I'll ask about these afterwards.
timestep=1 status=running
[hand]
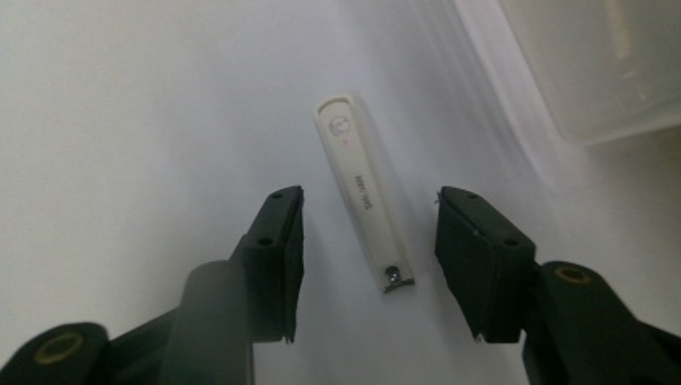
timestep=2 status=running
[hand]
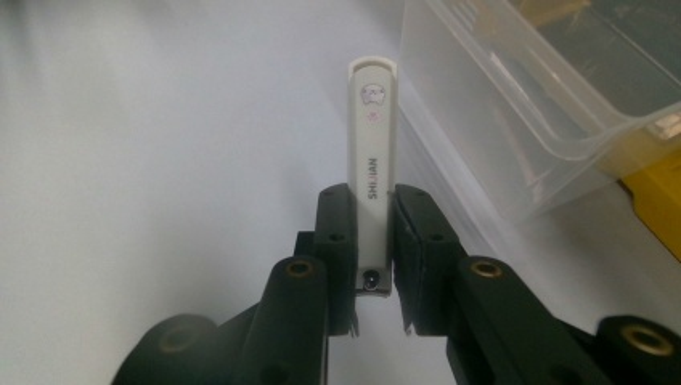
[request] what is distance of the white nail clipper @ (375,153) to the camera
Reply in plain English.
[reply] In this image, the depth of the white nail clipper @ (375,153) is roughly 3.3 inches.
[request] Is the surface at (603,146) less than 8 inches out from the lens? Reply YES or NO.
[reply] YES.
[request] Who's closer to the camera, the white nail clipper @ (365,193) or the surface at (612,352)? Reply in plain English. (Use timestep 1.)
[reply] Between the white nail clipper @ (365,193) and the surface at (612,352), the lens is nearest to the surface at (612,352).
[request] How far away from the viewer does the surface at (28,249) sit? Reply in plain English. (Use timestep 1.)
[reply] In camera coordinates, the surface at (28,249) has a depth of 5.9 inches.
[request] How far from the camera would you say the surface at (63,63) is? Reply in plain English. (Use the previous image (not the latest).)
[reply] The depth of the surface at (63,63) is 5.8 inches.
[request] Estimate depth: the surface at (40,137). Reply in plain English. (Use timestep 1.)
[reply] The distance between the lens and the surface at (40,137) is 5.9 inches.
